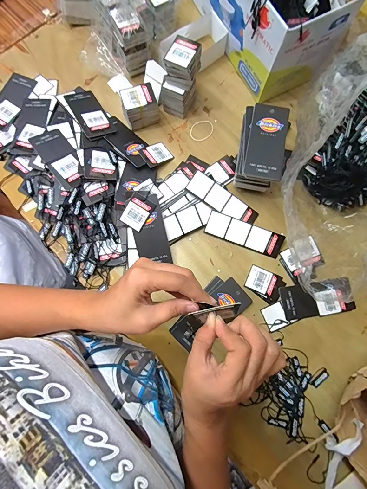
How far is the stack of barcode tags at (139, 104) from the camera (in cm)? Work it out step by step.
Edges: (134, 86), (146, 127)
Real span ≈ 6.9 cm
Span in the image = √((146 - 134)² + (127 - 86)²) = 43 px
Focal length ≈ 260 px
Distance from the camera = focal length · real span / span in the image = 260 · 6.9 / 43 = 41.7 cm
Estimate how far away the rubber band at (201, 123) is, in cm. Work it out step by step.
Edges: (189, 131), (213, 131)
Real span ≈ 4.1 cm
Span in the image = 213 - 189 = 24 px
Distance from the camera = focal length · real span / span in the image = 260 · 4.1 / 24 = 44.4 cm
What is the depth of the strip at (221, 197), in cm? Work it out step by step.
Edges: (191, 178), (253, 223)
Real span ≈ 11.9 cm
Span in the image = √((253 - 191)² + (223 - 178)²) = 77 px
Distance from the camera = focal length · real span / span in the image = 260 · 11.9 / 77 = 40.2 cm
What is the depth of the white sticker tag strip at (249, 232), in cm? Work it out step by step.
Edges: (207, 221), (280, 248)
Real span ≈ 12.1 cm
Span in the image = √((280 - 207)² + (248 - 221)²) = 78 px
Distance from the camera = focal length · real span / span in the image = 260 · 12.1 / 78 = 40.3 cm
